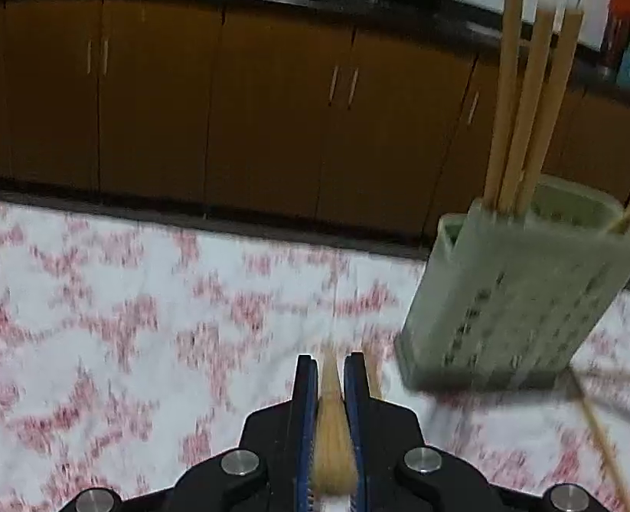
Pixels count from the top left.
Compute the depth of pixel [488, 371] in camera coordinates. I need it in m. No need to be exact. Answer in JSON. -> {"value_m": 0.3}
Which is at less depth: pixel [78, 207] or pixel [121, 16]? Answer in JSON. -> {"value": "pixel [121, 16]"}
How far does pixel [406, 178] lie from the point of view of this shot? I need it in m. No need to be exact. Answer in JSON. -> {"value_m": 1.5}
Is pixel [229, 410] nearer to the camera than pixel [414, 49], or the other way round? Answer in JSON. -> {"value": "pixel [229, 410]"}
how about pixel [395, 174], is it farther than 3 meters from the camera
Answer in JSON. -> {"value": false}
